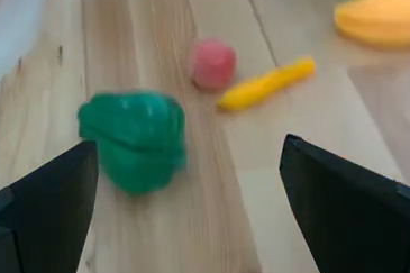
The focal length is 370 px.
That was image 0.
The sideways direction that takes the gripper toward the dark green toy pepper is left.
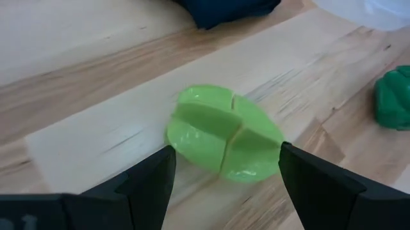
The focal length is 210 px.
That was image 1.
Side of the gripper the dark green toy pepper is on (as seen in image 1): right
